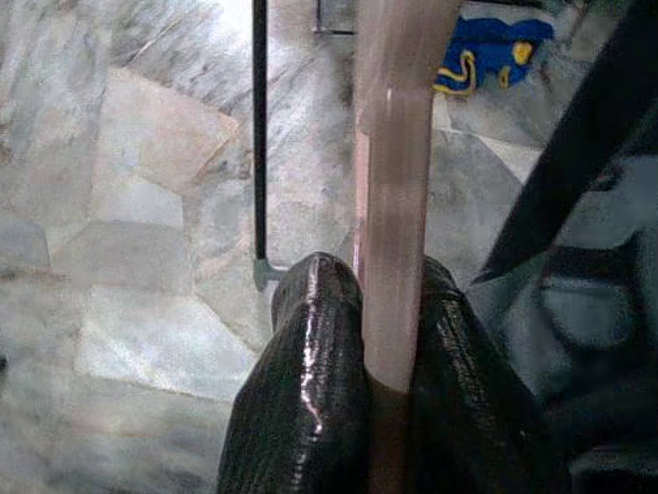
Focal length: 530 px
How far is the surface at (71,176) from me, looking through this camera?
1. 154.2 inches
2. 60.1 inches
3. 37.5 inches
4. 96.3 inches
3. 37.5 inches
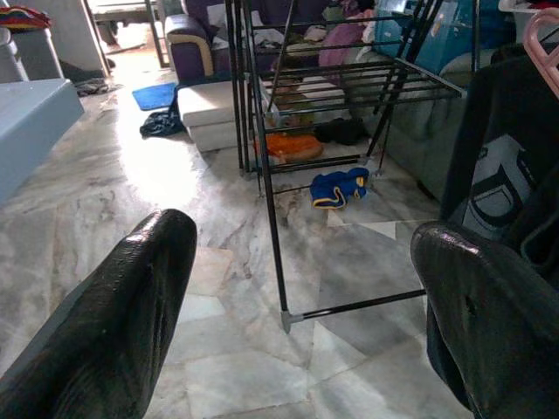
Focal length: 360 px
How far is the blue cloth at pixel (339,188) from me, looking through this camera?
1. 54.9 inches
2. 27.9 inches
1. 54.9 inches
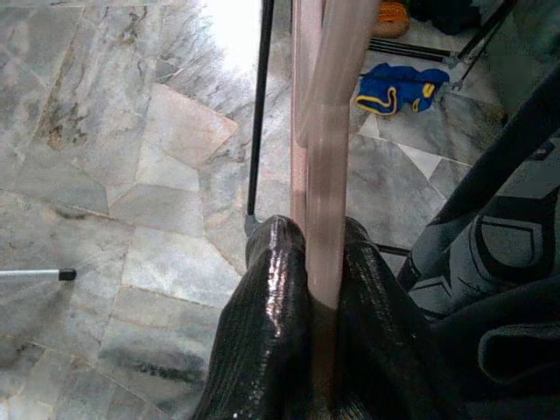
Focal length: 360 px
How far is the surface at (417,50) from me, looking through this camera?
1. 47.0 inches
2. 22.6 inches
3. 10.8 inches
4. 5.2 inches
1. 47.0 inches
